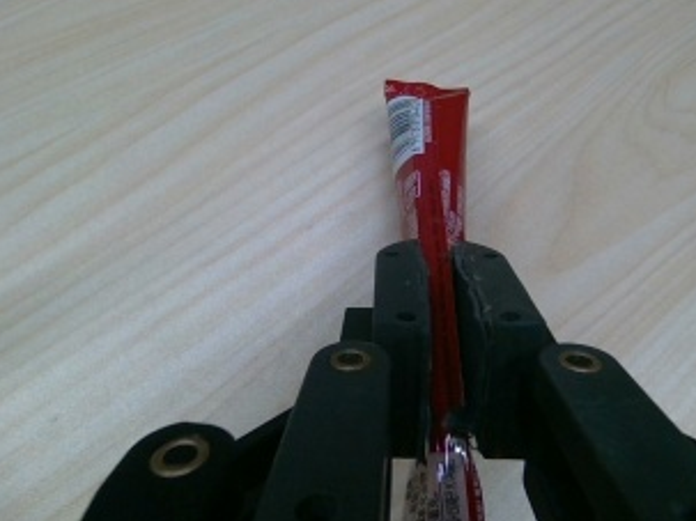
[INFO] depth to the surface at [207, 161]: 17 centimeters.
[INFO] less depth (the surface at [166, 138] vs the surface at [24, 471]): The surface at [24, 471].
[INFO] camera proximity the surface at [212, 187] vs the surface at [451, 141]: The surface at [451, 141].
